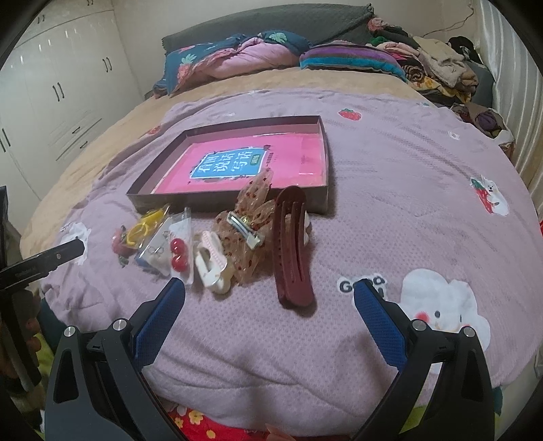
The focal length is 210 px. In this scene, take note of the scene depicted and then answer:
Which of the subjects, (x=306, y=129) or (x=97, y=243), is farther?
(x=306, y=129)

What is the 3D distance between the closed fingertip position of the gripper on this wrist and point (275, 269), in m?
0.05

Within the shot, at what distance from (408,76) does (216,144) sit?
1.51 meters

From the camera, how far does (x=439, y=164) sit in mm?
265

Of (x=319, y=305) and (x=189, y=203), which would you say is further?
(x=189, y=203)

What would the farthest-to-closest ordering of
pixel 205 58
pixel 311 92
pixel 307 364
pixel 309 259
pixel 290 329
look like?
pixel 205 58 → pixel 311 92 → pixel 309 259 → pixel 290 329 → pixel 307 364

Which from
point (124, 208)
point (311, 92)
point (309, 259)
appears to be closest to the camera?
point (309, 259)

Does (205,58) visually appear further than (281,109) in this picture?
Yes

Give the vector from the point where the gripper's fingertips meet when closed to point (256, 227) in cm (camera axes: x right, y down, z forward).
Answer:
(-1.3, -3.2, 6.1)

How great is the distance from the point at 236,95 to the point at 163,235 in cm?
61.1

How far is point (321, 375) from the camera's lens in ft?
0.43

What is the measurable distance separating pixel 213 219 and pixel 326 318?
181 millimetres

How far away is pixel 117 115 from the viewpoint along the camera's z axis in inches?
71.68

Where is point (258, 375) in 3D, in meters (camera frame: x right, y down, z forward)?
(-0.010, 0.130, 0.144)

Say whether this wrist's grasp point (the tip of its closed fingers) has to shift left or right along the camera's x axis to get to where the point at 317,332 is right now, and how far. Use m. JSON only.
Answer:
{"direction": "right", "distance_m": 0.040}

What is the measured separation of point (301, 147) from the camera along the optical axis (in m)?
0.35

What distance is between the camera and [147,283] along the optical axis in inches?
8.38

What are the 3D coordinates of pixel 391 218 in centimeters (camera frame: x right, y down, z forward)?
(14.5, -0.6, 21.8)

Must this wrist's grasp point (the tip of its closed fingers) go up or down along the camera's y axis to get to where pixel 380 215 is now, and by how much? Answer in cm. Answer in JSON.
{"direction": "up", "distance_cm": 4.6}

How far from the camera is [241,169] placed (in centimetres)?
32.4

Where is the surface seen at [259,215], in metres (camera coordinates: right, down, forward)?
(-0.009, -0.007, 0.196)

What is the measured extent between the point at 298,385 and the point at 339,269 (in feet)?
0.39

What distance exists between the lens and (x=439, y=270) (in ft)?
0.53

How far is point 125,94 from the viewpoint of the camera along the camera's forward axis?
1.83 m

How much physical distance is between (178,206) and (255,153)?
6.37 inches

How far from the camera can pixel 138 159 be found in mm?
437

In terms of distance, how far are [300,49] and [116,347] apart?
147.8cm
